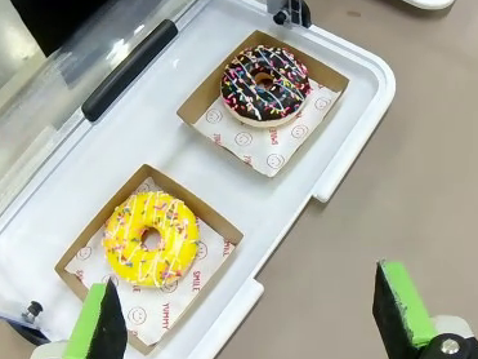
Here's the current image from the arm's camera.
If the sprinkled donut at (264, 84) tows the yellow donut at (143, 267) behind it, which way is the pair heading in the image, right or left?
=> right
Does the yellow donut at (143, 267) lie within pixel columns width / 2 to width?
=> no
In image coordinates where y increases downward, which object has the bigger y value: the yellow donut at (143, 267) or the sprinkled donut at (264, 84)?
=> the yellow donut
Suppose the image is rotated 180 degrees. Which of the sprinkled donut at (264, 84) or the yellow donut at (143, 267) would end up nearer the top edge?
=> the yellow donut
